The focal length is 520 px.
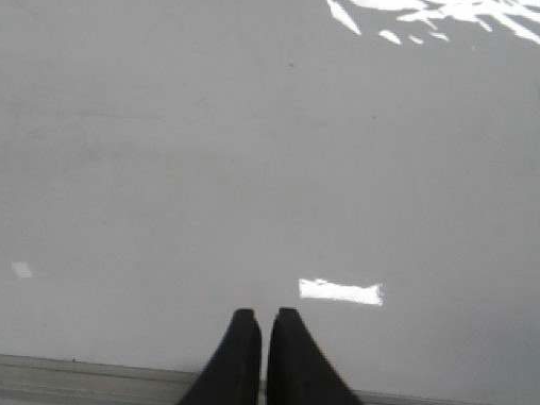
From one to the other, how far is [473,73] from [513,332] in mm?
80

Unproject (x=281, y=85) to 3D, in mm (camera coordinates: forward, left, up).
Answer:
(165, -4, 37)

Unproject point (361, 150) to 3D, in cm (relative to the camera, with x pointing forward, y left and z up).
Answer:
(16.3, -2.9, 1.6)

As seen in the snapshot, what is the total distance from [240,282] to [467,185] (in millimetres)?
76

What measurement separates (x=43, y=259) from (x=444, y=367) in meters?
0.125

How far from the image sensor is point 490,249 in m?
0.160

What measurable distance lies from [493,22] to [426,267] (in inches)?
3.17

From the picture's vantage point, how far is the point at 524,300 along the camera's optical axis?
0.159 metres

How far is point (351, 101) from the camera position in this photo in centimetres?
16.4

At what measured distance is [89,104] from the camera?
6.46 inches

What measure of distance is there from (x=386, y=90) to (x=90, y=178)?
0.096 m

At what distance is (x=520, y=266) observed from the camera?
160 millimetres

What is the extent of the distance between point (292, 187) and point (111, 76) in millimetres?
67

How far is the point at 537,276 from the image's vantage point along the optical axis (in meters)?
0.160

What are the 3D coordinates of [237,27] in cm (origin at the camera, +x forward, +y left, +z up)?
(16.6, 1.0, 5.6)

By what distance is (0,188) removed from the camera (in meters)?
0.162

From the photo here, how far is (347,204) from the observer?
0.162 metres

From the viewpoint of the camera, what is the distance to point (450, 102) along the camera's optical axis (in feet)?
0.537
